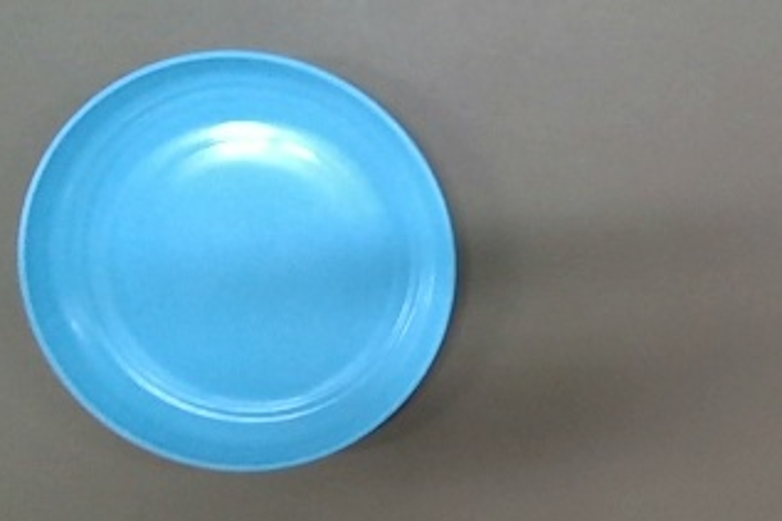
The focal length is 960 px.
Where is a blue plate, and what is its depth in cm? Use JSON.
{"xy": [238, 233], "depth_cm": 45.5}
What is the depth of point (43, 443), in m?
0.468
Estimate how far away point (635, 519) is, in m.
0.509
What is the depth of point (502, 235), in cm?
47.4
